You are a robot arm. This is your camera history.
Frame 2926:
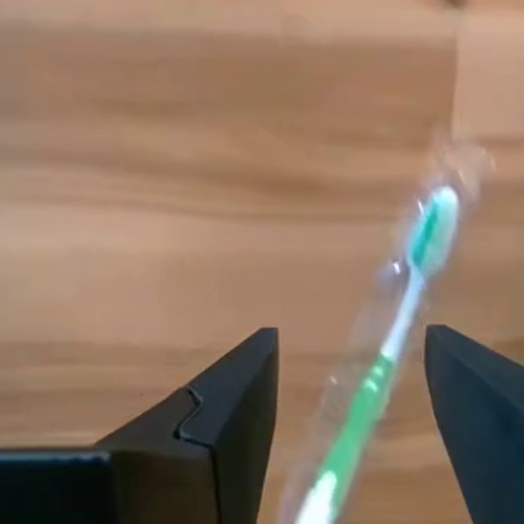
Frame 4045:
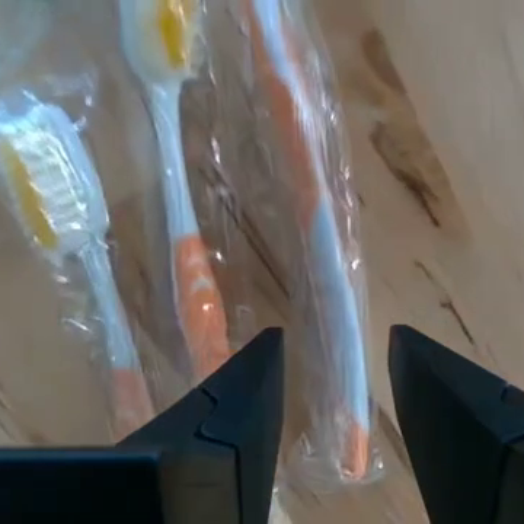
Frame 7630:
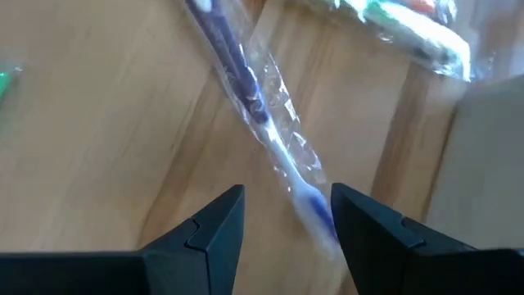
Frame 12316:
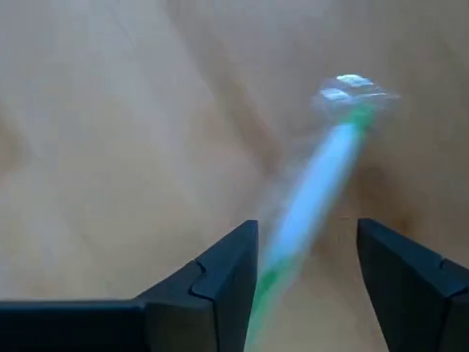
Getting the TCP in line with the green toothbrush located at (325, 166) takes 0.6 cm right and 1.6 cm up.
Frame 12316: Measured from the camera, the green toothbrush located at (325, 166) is 12.3 cm away.
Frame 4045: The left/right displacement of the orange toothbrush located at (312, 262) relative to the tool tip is 0.7 cm left.
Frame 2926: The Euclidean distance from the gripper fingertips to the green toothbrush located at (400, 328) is 7.5 cm.
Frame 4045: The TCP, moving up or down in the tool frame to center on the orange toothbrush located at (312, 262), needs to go 1.3 cm up.
